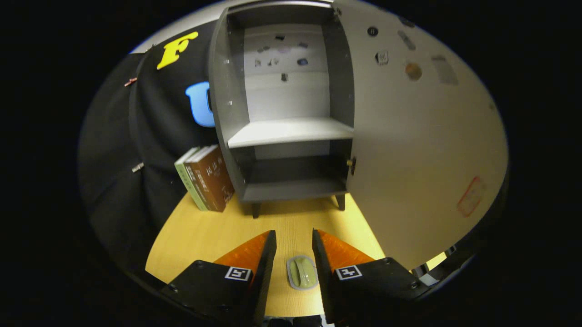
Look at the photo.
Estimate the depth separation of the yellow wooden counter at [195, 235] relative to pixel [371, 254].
about 83 millimeters
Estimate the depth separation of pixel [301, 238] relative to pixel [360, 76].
about 187 millimeters
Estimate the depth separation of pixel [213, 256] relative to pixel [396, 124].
about 155 millimeters
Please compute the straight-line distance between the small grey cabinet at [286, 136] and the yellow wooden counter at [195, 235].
about 545 millimeters
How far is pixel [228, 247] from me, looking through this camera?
about 409 millimeters
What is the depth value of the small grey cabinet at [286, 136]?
about 380 millimeters
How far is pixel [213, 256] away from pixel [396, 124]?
about 639 millimeters
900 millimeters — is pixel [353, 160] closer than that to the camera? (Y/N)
Y
